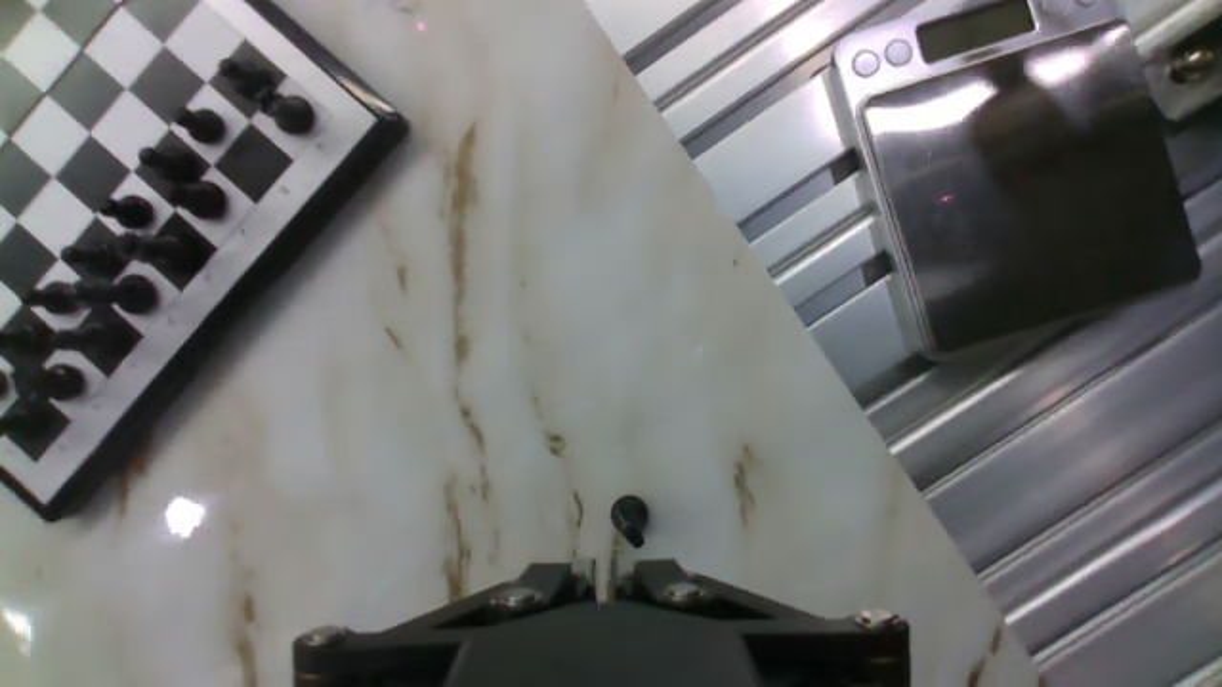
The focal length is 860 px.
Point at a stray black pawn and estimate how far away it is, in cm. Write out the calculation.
Pixel: (627, 516)
Endpoints: (630, 495), (630, 544)
Apparent size = 544 - 495 = 49 px
Actual size ≈ 1.9 cm
Distance from the camera = focal length * actual size / apparent size = 860 * 1.9 / 49 = 33.3 cm
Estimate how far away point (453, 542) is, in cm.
34.5
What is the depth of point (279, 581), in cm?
34.9
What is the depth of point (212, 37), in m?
0.328
